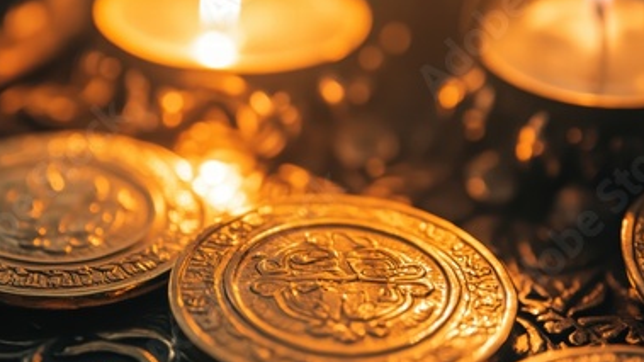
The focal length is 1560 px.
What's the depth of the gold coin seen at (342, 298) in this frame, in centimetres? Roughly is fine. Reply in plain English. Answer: The camera sees the gold coin seen at (342, 298) at a depth of 16 cm.
